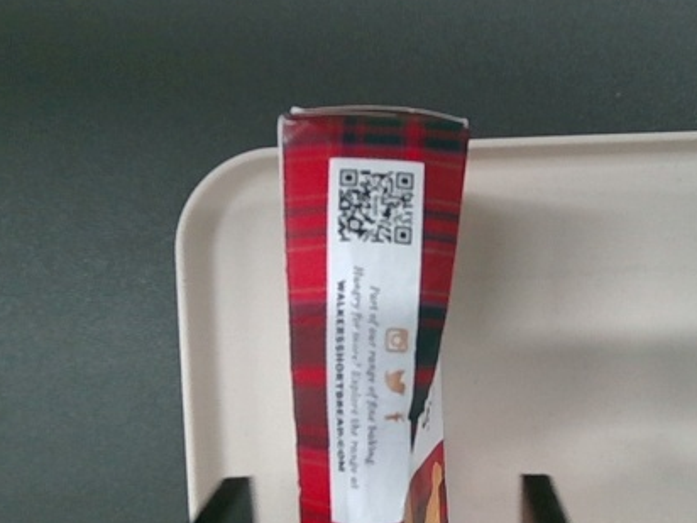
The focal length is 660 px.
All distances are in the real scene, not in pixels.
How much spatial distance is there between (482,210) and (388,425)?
0.425 ft

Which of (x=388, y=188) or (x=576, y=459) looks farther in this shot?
(x=576, y=459)

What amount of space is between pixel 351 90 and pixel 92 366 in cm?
13.7

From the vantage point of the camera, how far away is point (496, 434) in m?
0.235

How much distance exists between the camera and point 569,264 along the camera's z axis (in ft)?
0.778

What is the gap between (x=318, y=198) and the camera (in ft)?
0.437

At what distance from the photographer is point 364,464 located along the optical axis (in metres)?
0.128

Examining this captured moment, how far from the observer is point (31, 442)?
0.809 feet

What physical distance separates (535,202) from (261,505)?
14.9 cm

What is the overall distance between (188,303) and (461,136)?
0.451ft

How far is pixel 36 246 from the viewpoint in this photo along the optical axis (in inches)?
9.86

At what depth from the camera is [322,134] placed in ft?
0.438

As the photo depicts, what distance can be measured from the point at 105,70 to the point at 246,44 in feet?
0.169

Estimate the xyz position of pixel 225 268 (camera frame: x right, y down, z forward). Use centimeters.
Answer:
(-4.4, 0.3, 24.5)

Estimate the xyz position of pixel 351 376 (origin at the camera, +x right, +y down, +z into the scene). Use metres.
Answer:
(0.001, 0.023, 0.130)

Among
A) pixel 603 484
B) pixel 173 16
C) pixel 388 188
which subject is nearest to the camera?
pixel 388 188

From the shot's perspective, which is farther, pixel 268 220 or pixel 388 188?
pixel 268 220

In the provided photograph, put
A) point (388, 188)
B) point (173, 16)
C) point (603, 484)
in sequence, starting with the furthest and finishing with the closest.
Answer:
1. point (173, 16)
2. point (603, 484)
3. point (388, 188)

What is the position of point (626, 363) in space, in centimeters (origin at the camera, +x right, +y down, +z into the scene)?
(10.4, 3.8, 23.4)

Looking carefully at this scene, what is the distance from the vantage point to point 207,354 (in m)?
0.242

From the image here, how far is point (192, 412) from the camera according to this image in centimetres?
23.6

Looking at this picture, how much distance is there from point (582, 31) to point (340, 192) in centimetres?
16.1
